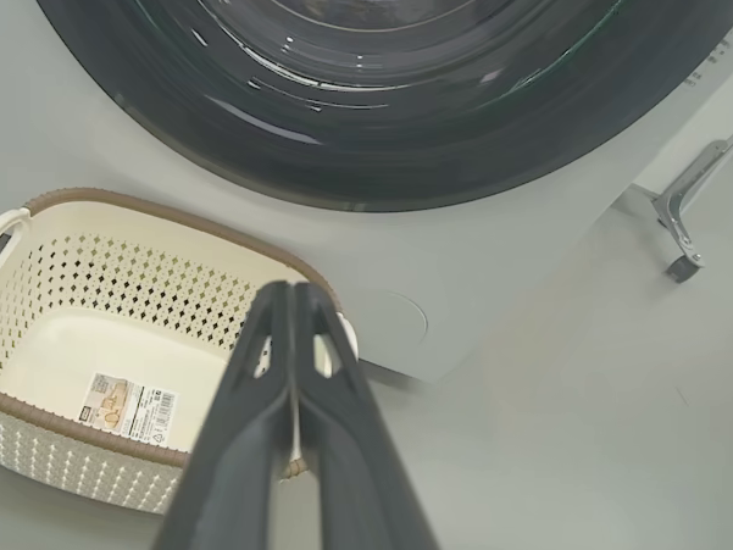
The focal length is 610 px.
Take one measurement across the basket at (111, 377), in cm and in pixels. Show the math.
Actual size ≈ 22.2 cm
Opposite edges: (70, 491), (173, 209)
Apparent size = sqrt((173 - 70)^2 + (491 - 209)^2) = 300 px
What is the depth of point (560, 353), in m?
0.795
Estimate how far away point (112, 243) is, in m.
0.527
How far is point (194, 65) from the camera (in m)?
0.419
